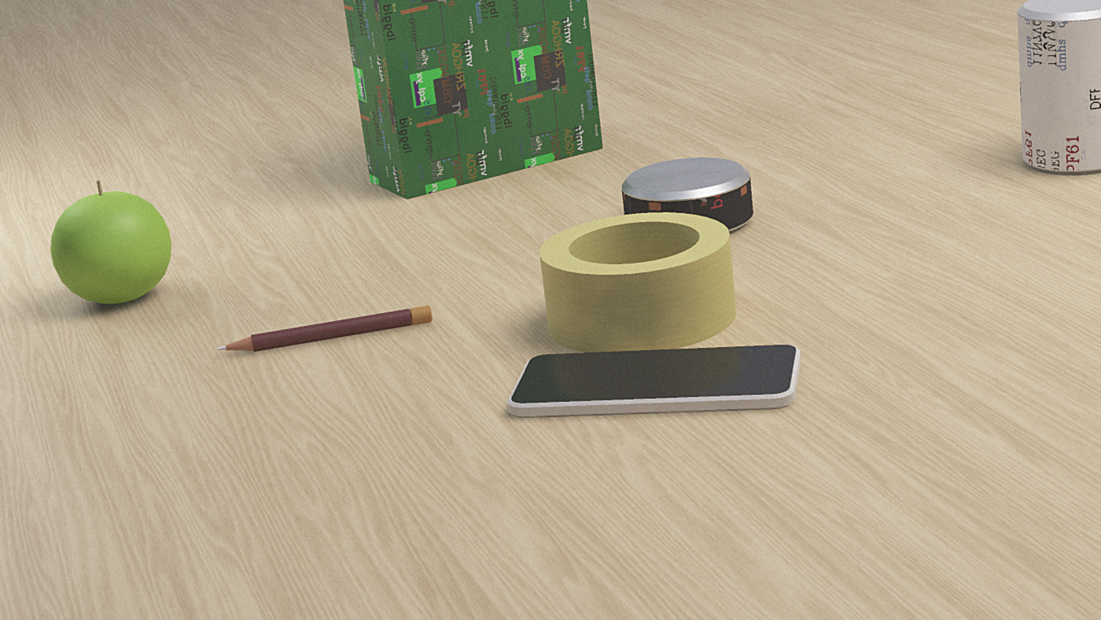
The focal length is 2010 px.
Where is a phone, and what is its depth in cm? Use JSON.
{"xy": [657, 381], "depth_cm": 105.8}
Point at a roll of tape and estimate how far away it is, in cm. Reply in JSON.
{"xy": [638, 292], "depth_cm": 110.9}
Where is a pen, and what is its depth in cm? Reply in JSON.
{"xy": [333, 330], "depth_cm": 119.7}
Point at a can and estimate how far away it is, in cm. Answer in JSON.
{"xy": [692, 190], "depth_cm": 128.5}
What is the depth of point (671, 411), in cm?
103.6
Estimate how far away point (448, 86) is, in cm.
146.0
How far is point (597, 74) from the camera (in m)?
1.772
